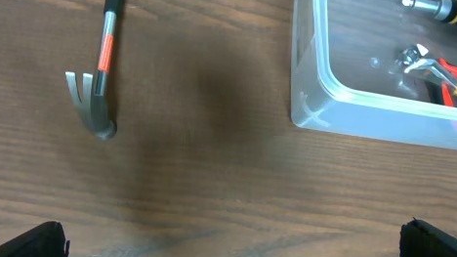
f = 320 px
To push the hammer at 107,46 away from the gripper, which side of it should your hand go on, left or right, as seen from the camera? right
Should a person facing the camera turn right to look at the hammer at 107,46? yes
